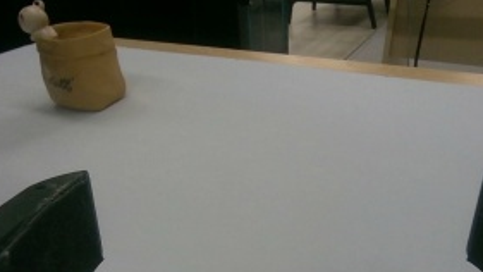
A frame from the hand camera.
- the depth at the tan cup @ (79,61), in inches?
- Looks like 14.7 inches.
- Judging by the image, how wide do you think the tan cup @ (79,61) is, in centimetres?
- I'd put it at 7.7 centimetres.
